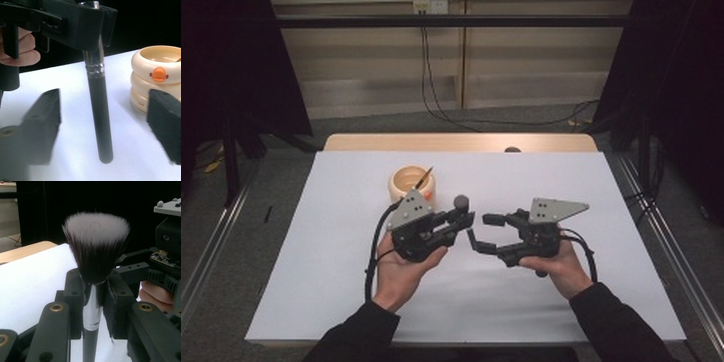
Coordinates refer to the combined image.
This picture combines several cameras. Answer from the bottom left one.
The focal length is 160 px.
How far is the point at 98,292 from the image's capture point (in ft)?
0.298

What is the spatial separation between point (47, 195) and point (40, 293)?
1201mm

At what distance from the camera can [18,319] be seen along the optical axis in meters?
0.287

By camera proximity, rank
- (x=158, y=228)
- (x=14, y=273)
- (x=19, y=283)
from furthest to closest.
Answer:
1. (x=14, y=273)
2. (x=19, y=283)
3. (x=158, y=228)

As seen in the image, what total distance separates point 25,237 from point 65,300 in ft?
4.765

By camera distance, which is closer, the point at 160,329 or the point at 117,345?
the point at 160,329

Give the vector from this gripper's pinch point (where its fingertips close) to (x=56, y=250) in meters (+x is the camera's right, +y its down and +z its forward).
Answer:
(-0.118, -0.080, 0.453)

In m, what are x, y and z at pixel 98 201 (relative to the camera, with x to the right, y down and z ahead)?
(0.048, -0.450, 1.051)

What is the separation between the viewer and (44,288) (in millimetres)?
377

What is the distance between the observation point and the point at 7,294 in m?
0.335

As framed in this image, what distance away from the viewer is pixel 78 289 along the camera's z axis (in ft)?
0.270

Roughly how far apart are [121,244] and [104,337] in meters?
0.251

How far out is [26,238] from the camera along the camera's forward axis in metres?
1.395

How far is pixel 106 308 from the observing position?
9.2cm

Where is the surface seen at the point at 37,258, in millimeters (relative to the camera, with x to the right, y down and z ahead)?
(-164, -41, 498)

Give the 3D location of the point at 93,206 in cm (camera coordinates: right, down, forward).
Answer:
(1.5, -43.1, 108.5)

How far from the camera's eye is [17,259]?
0.466 m

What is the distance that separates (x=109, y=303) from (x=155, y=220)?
0.906 meters

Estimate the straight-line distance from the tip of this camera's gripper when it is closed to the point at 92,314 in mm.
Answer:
24

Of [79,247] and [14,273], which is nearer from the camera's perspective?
[79,247]

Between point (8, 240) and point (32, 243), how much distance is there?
0.690 meters

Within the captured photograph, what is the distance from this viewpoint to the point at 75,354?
0.254 metres

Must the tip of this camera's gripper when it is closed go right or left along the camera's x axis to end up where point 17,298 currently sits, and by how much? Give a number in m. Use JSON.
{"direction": "left", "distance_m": 0.152}

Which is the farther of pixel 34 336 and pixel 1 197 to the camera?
pixel 1 197

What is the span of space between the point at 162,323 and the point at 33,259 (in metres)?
0.468

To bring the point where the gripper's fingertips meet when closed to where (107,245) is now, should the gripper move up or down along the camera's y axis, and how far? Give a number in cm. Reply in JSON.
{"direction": "up", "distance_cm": 1.9}

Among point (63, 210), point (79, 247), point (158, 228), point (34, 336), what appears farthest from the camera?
point (63, 210)
